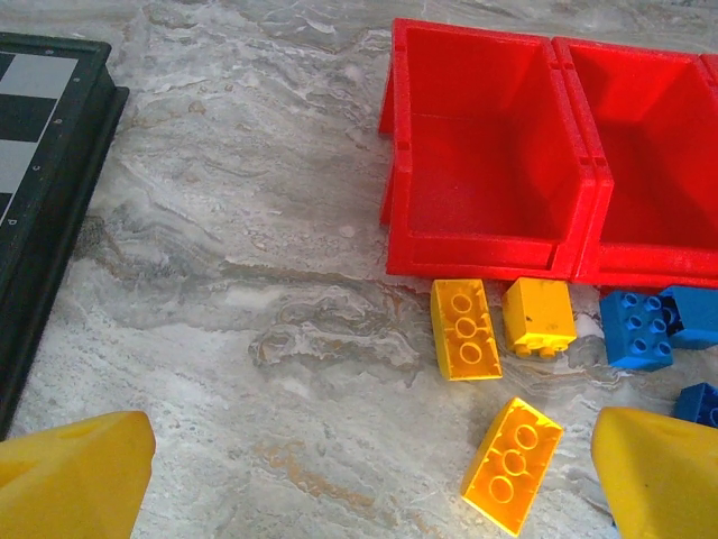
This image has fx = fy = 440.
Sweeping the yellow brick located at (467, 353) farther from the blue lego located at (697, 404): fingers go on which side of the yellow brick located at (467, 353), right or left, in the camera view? right
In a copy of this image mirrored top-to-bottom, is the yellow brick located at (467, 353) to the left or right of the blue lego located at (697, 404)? left
